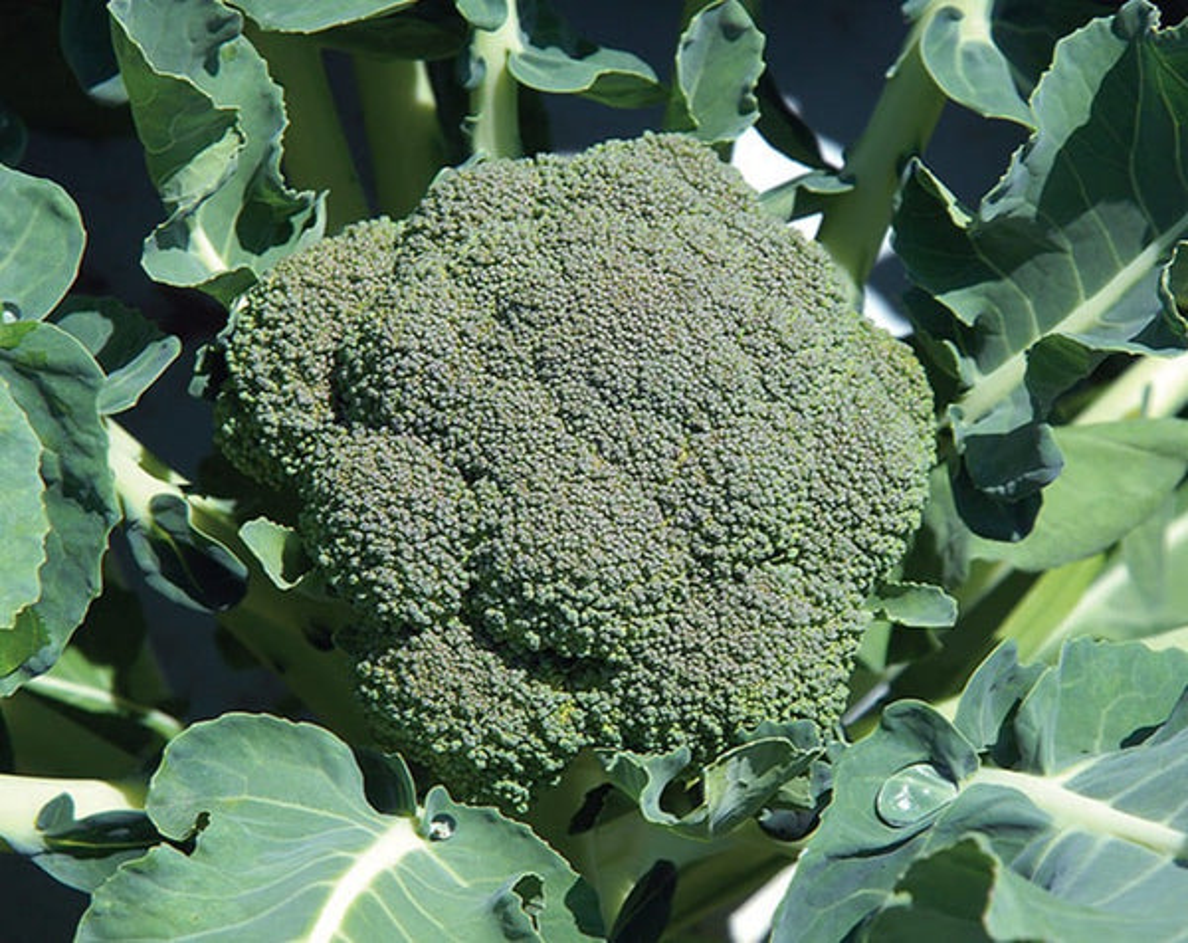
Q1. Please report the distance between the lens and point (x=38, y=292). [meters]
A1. 0.475 m

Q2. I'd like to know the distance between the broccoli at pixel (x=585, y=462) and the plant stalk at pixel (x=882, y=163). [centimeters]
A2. 11.7 cm

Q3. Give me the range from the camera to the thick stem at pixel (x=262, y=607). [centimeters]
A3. 52.0 cm

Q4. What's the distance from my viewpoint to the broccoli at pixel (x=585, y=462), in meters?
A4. 0.468 m

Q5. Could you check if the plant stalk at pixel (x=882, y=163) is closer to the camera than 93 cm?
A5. yes

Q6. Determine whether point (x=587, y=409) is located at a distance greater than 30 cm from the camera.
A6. yes

